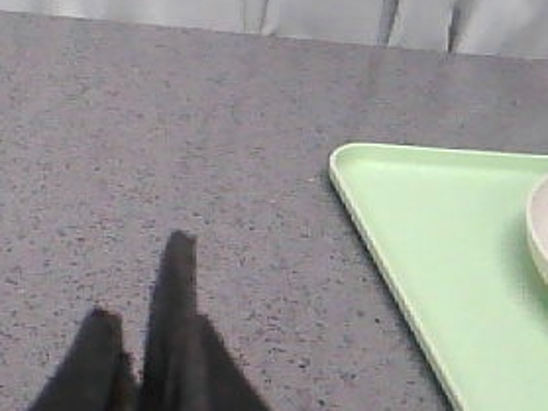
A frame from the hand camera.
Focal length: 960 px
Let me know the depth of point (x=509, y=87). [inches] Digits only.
31.0
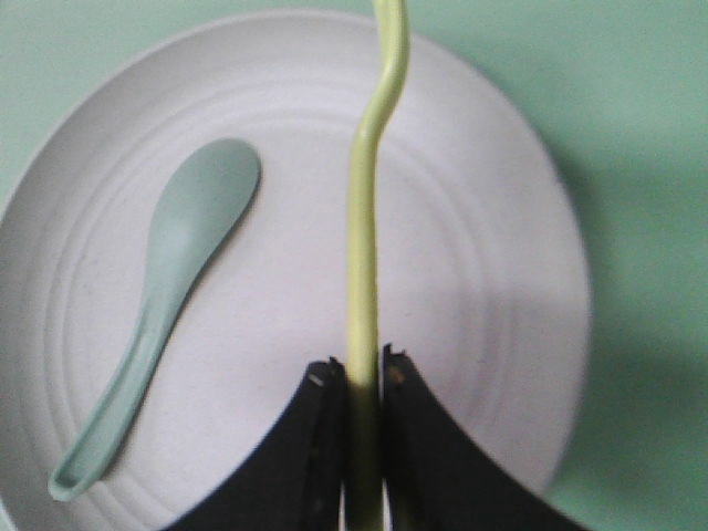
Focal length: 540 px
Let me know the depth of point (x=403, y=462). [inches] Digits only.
3.1
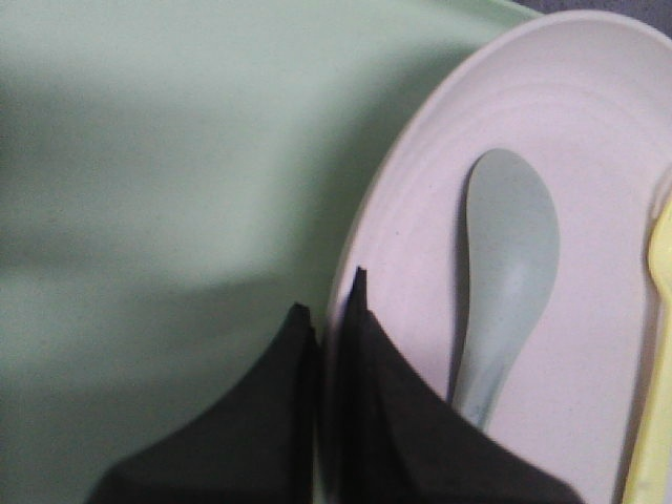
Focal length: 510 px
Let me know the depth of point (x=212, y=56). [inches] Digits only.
5.9
